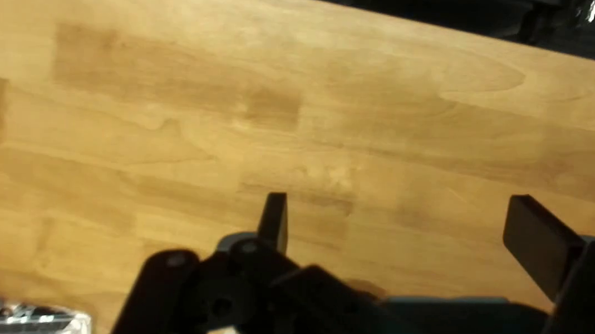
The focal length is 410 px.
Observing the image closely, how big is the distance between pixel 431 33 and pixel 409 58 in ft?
0.108

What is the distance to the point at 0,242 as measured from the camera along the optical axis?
1.666 ft

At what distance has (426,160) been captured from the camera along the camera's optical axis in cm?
44.4

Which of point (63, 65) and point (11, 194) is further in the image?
point (11, 194)

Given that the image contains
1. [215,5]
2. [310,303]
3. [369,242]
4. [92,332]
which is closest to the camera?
[310,303]

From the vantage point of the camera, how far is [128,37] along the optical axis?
0.442 metres

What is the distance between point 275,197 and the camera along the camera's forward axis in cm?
14.8

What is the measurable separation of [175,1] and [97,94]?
0.134 m

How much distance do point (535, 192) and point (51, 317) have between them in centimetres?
58.4

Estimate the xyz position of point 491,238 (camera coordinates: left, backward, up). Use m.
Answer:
(-0.220, -0.456, -0.081)

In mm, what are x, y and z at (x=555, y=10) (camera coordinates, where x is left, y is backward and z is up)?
(-279, -427, 169)

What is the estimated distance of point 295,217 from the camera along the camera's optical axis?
1.543ft

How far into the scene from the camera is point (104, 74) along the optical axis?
453mm

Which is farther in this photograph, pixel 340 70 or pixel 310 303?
pixel 340 70

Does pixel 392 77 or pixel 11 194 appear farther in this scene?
pixel 11 194

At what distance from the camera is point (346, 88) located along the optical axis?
434 millimetres

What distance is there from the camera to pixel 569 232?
0.123m

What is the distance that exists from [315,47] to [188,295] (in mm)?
366

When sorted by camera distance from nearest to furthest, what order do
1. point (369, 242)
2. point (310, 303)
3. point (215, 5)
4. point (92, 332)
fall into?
point (310, 303) < point (215, 5) < point (369, 242) < point (92, 332)

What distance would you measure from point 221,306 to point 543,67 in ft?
1.416

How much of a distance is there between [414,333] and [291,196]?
1.288ft

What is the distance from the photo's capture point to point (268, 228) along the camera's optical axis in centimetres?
12.9

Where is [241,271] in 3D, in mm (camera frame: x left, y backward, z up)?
(14, -108, -27)
